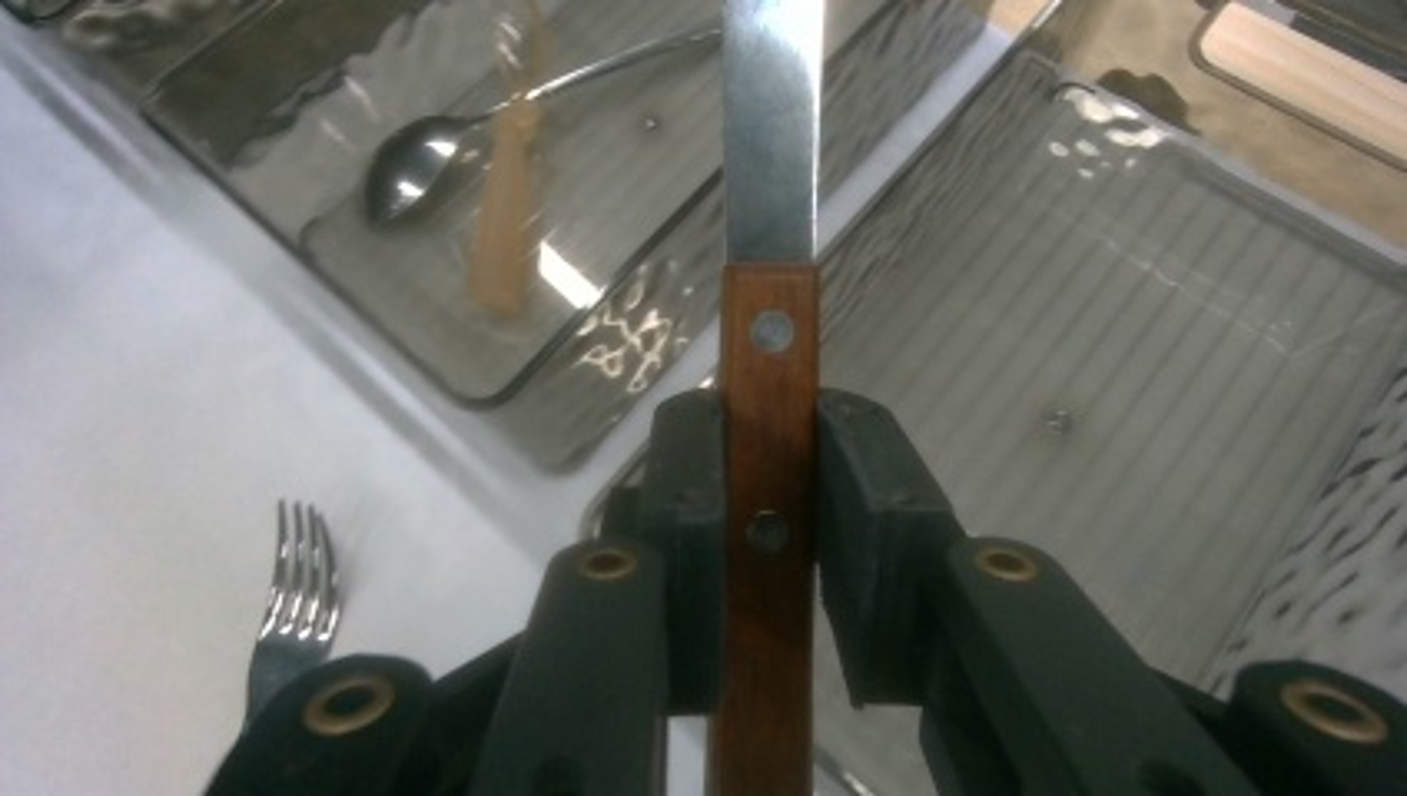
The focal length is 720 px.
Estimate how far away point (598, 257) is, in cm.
26.7
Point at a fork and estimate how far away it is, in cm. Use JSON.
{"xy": [300, 611], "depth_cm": 23.1}
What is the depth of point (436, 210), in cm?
27.8
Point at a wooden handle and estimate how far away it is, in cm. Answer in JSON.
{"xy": [506, 240], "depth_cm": 25.2}
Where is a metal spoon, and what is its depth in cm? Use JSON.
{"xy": [443, 140], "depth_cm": 27.8}
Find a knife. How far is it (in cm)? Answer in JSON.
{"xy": [758, 731], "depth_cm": 8.7}
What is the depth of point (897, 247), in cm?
23.2
